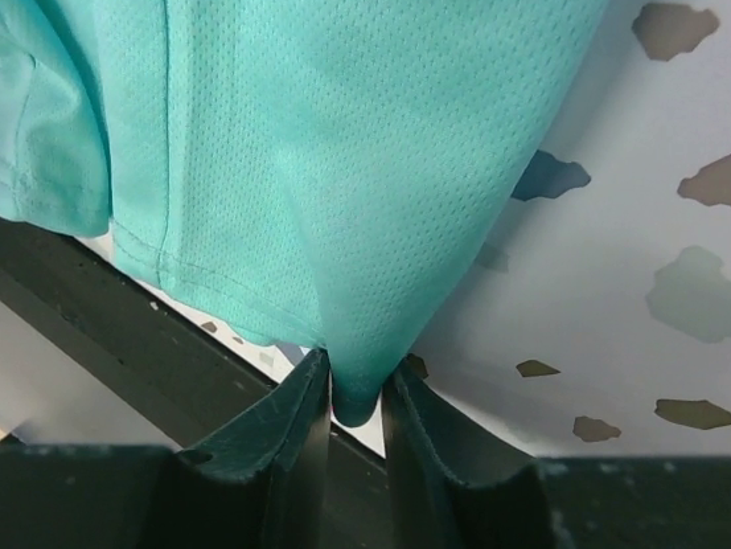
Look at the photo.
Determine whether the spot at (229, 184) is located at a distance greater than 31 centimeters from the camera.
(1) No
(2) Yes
1
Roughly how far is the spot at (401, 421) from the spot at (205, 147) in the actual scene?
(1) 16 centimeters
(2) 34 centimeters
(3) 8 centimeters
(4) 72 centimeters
3
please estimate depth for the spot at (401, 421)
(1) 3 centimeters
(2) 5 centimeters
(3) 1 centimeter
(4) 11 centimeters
4
